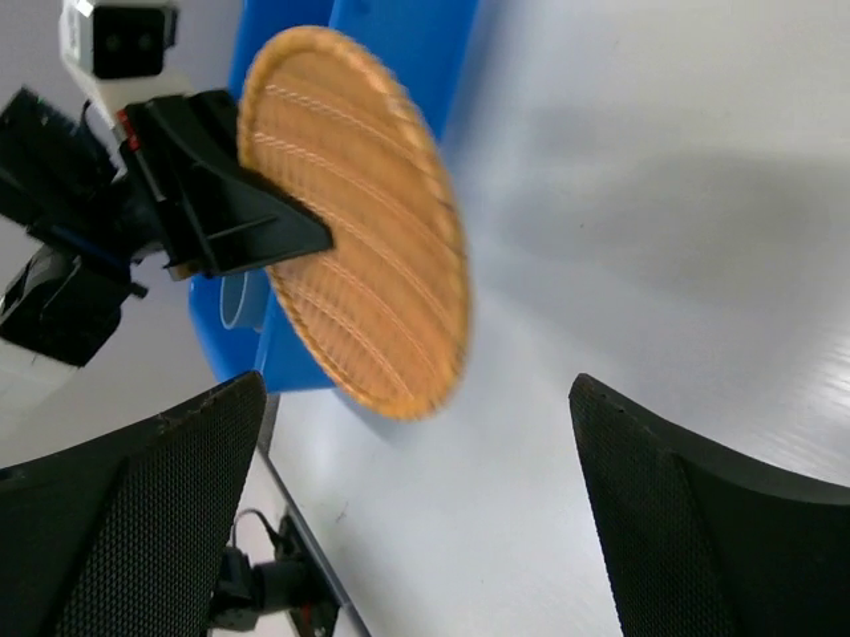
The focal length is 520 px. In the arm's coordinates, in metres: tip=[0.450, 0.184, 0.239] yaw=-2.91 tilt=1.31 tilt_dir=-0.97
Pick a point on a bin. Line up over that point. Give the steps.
Bin: pixel (399, 53)
Going straight down, the gripper lands at: (756, 411)
Error right in the picture ≈ -0.213 m
Error up in the picture ≈ 0.322 m
Picture right, in the arm's axes = (cos(yaw), sin(yaw)) = (cos(-2.91), sin(-2.91)) = (-0.973, -0.230)
Picture up, in the arm's axes = (-sin(yaw), cos(yaw)) = (0.230, -0.973)
Move = error right × picture right + error up × picture up = -0.213 × (-0.973, -0.230) + 0.322 × (0.230, -0.973) = (0.281, -0.264) m
Goal = tip + move = (0.450, 0.184) + (0.281, -0.264) = (0.731, -0.080) m
Length of the move = √(0.281² + (-0.264)²) = 0.386 m
Lined up before moving (within 0.02 m)? 0.386 ≥ 0.02, so no
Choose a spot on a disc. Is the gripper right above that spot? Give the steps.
Disc: pixel (359, 226)
Going straight down, the gripper lands at: (756, 411)
Error right in the picture ≈ -0.084 m
Error up in the picture ≈ 0.085 m
Picture right, in the arm's axes = (cos(yaw), sin(yaw)) = (cos(-2.91), sin(-2.91)) = (-0.973, -0.230)
Picture up, in the arm's axes = (-sin(yaw), cos(yaw)) = (0.230, -0.973)
Move = error right × picture right + error up × picture up = -0.084 × (-0.973, -0.230) + 0.085 × (0.230, -0.973) = (0.101, -0.063) m
Goal = tip + move = (0.450, 0.184) + (0.101, -0.063) = (0.551, 0.121) m
Length of the move = √(0.101² + (-0.063)²) = 0.119 m
Lined up (within 0.02 m)? 0.119 ≥ 0.02, so no
